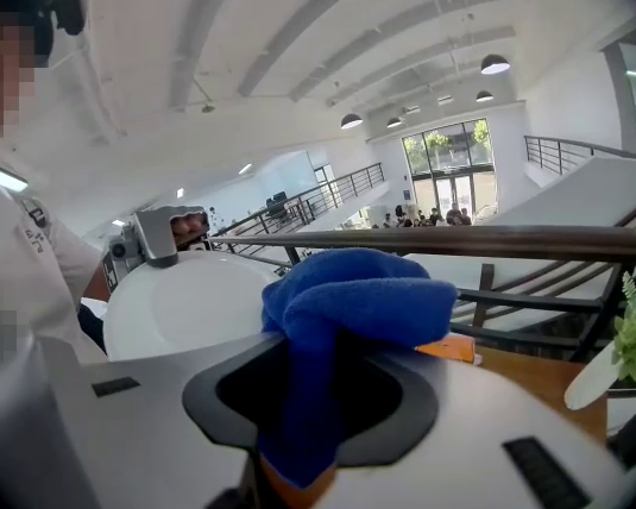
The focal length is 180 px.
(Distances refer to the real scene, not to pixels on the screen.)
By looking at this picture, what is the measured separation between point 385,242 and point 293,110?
206.83 inches

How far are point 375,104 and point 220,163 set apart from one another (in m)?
5.283

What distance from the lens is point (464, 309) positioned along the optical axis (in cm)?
211.9

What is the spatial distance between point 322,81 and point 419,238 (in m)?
4.911

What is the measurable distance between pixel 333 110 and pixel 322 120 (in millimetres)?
660

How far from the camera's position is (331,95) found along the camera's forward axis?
4134mm

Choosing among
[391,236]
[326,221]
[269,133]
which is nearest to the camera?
[391,236]

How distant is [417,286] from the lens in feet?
0.282

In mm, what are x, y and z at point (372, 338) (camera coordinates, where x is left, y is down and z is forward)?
(-29, 44, 88)

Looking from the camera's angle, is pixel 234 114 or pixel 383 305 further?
pixel 234 114

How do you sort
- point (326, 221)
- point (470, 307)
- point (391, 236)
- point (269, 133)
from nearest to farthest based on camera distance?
1. point (391, 236)
2. point (470, 307)
3. point (269, 133)
4. point (326, 221)

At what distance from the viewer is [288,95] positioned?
3.668 meters

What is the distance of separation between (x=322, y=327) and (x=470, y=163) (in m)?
7.883

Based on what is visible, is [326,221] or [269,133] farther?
[326,221]

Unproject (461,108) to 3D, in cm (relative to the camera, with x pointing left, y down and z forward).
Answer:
(-454.8, -449.8, 370.8)

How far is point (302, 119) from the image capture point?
427.6 centimetres

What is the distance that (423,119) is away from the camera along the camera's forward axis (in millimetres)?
4652

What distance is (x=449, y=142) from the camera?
490.4cm

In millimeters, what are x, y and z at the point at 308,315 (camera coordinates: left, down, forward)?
(5, 32, 91)

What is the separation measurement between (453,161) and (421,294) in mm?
7888

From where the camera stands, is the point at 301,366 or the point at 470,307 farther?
the point at 470,307

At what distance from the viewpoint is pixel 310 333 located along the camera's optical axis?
91 mm

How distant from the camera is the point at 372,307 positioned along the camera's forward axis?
0.282 ft
